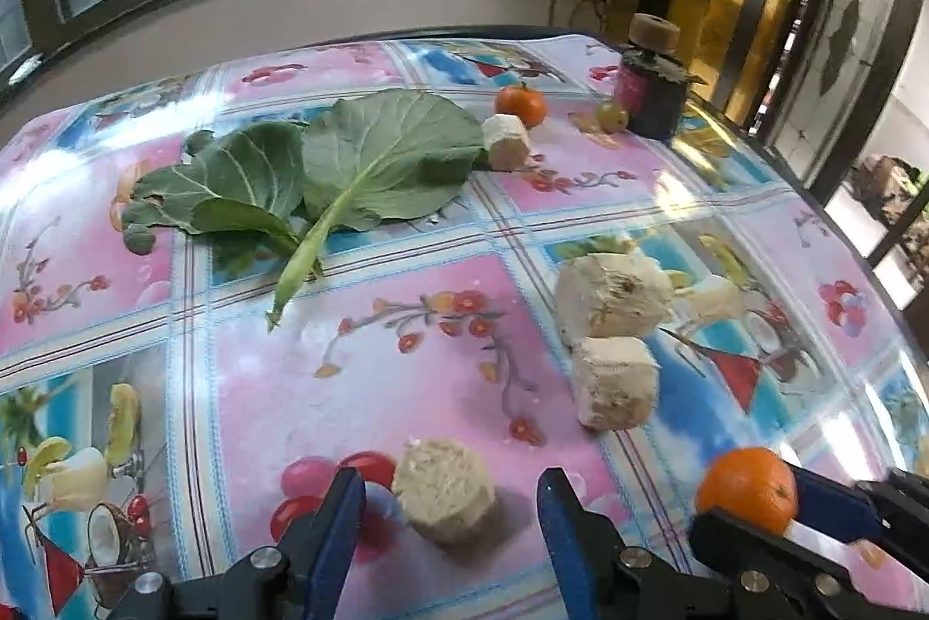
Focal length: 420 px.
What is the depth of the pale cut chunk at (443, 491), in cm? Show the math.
Physical size ≈ 2.6 cm
Edges: (418, 533), (471, 449)
Size in pixels = √((471 - 418)² + (533 - 449)²) = 99 px
Distance from the camera = focal length × physical size / size in pixels = 420 × 2.6 / 99 = 11.0 cm
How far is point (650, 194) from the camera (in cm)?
20.6
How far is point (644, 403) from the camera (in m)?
0.119
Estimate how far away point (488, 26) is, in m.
0.361
